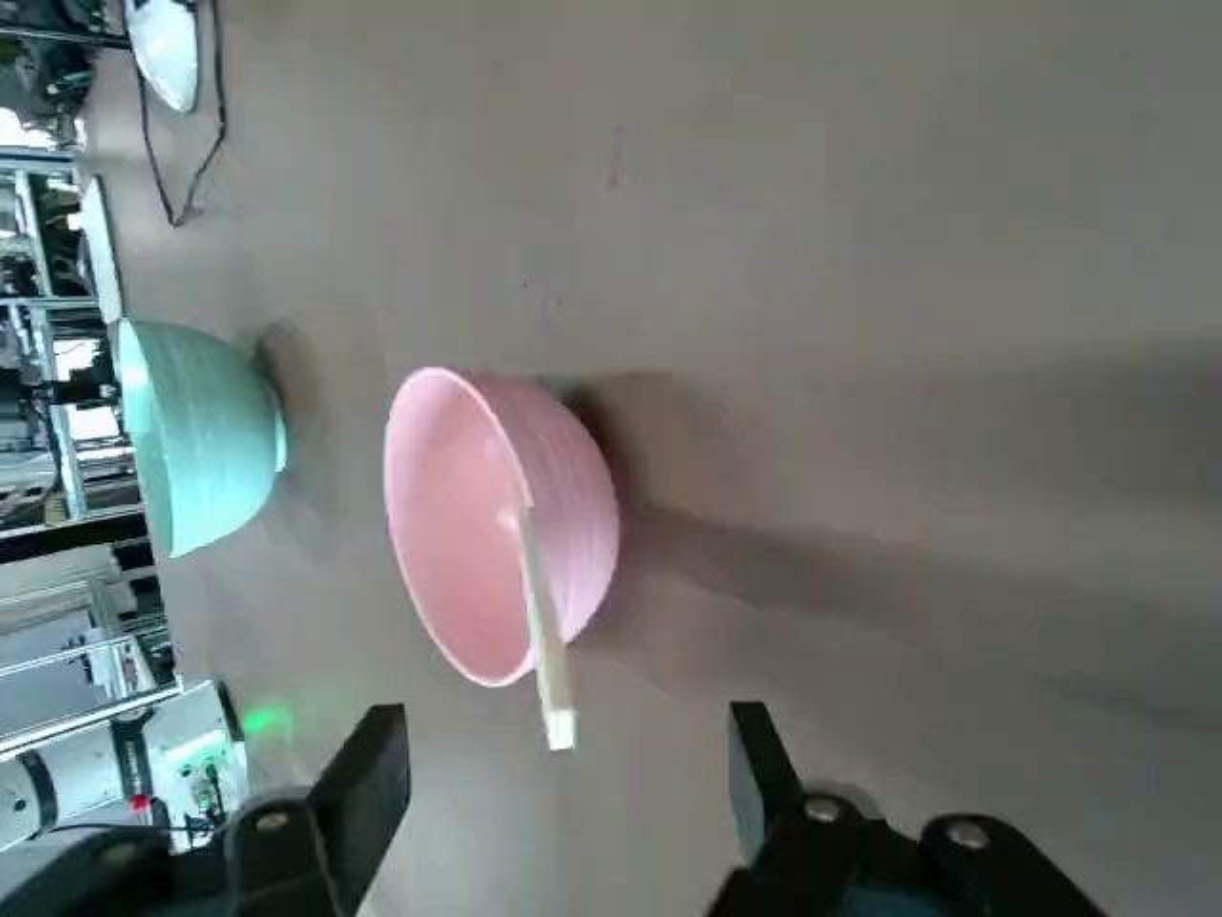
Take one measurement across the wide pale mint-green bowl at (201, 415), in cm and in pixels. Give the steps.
Real size ≈ 16.7 cm
Edges: (182, 327), (229, 532)
Size in pixels = √((229 - 182)² + (532 - 327)²) = 210 px
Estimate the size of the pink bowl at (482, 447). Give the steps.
Real size ≈ 11.0 cm
Edges: (501, 377), (501, 684)
Size in pixels = 684 - 377 = 307 px
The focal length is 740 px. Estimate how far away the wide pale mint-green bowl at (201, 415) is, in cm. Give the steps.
Depth = focal length · real size / size in pixels = 740 · 16.7 / 210 = 58.8 cm
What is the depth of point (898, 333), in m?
0.187
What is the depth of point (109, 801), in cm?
102.5
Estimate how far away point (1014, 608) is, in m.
0.175
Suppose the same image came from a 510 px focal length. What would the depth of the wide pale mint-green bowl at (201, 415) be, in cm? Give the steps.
Depth = focal length · real size / size in pixels = 510 · 16.7 / 210 = 40.6 cm
